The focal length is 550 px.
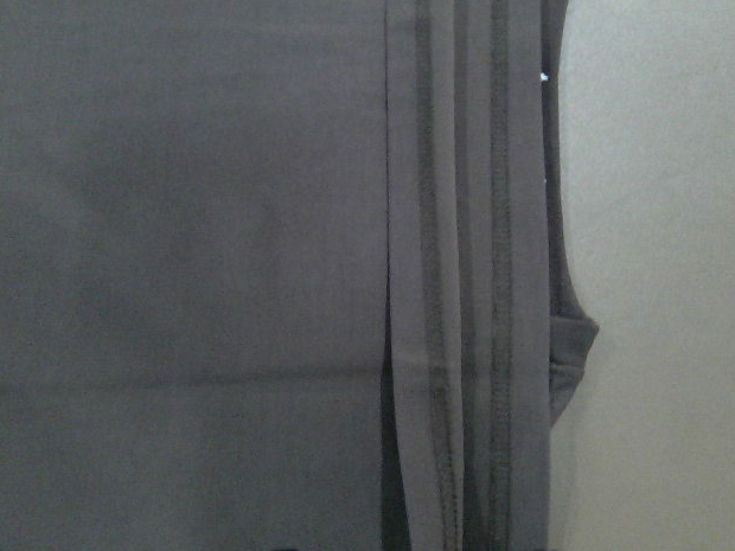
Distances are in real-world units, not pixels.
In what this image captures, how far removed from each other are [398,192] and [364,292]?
4.5 centimetres

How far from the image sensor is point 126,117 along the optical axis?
23.6 cm

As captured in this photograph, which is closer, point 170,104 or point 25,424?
point 25,424

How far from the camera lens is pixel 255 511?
204mm

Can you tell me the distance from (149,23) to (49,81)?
0.051 metres

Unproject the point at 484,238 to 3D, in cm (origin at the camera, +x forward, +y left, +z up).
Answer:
(22.8, -4.8, 1.5)

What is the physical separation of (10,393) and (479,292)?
0.615 feet

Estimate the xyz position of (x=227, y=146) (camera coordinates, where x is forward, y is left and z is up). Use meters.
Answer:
(0.234, 0.060, 0.055)

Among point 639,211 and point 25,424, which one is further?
point 639,211

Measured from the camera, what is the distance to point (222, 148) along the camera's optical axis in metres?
0.234

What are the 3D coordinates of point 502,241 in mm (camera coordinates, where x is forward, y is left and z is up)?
(228, -56, 14)

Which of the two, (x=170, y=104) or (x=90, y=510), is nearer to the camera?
(x=90, y=510)

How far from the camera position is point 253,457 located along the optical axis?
0.208 meters

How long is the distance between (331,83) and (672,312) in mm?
173

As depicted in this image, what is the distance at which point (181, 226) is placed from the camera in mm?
226

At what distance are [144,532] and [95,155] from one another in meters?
0.152

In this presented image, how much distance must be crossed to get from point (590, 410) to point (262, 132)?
177 mm

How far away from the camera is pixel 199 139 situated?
0.770ft

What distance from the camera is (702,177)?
0.236 m

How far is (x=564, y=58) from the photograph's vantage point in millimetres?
247

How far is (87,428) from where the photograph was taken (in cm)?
20.8
